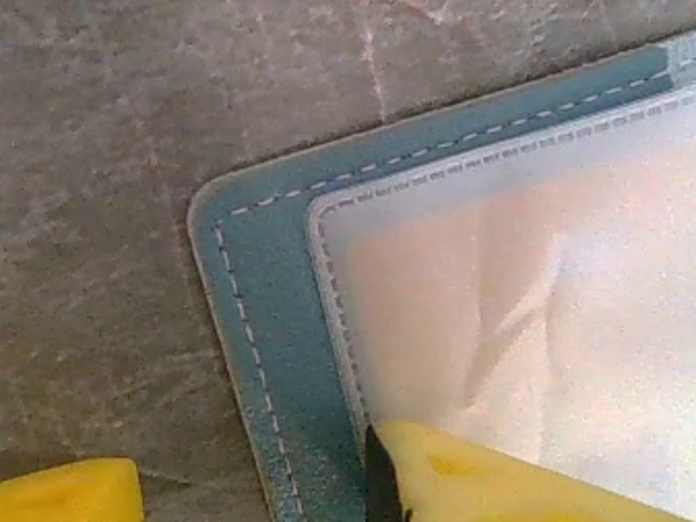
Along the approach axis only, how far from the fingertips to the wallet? I'd say 0.6 inches.
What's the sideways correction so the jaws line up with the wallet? Approximately 1.8 inches right.
